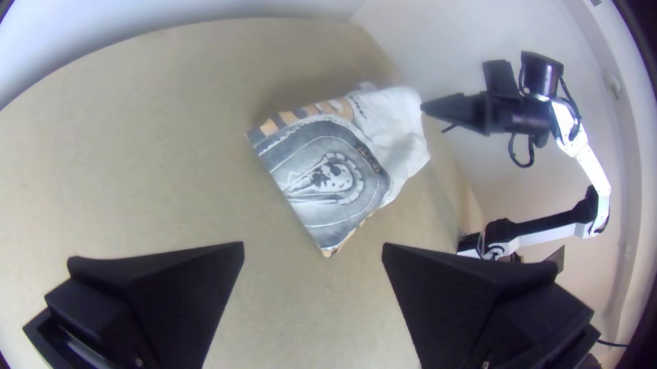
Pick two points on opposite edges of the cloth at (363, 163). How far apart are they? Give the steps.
Physical size ≈ 15.3 cm
Endpoints: (322, 101), (389, 202)
Size in pixels = √((389 − 322)² + (202 − 101)²) = 121 px
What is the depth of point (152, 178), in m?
0.200
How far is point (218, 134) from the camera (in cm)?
25.5
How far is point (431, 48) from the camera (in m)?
0.743
